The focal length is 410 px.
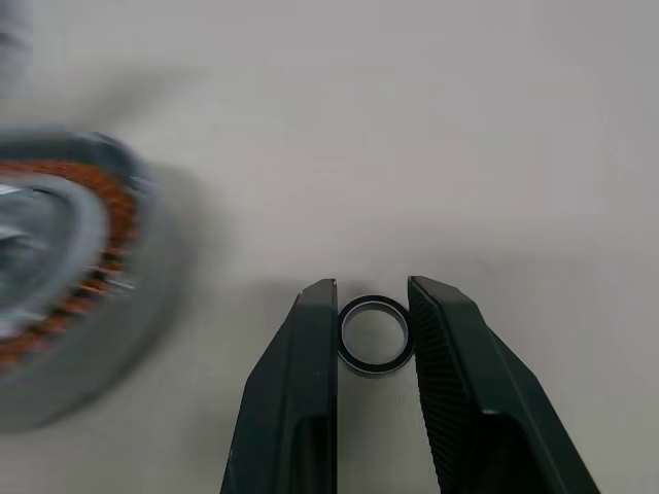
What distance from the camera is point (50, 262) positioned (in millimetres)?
105

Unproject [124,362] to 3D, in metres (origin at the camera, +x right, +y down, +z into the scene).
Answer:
(-0.055, 0.032, 0.110)

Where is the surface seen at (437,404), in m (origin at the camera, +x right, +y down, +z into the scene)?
(0.020, 0.029, 0.073)

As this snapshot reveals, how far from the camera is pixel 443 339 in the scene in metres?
0.07

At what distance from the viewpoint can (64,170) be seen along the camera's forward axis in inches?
4.98

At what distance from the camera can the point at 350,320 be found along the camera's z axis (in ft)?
0.36

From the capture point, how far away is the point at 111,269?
0.10 metres

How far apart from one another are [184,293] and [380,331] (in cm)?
5.9

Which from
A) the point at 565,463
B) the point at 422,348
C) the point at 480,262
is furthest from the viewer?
the point at 480,262

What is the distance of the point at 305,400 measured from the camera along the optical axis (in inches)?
2.35

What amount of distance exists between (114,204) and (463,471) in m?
0.11

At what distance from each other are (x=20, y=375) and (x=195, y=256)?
0.05m

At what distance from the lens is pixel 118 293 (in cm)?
10.3

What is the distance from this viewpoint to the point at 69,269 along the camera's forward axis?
0.10 metres

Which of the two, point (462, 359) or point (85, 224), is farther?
point (85, 224)

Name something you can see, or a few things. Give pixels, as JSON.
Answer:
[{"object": "small black ring", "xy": [373, 333]}]

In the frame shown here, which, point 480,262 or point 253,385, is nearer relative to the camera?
point 253,385

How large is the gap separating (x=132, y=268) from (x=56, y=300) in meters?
0.02
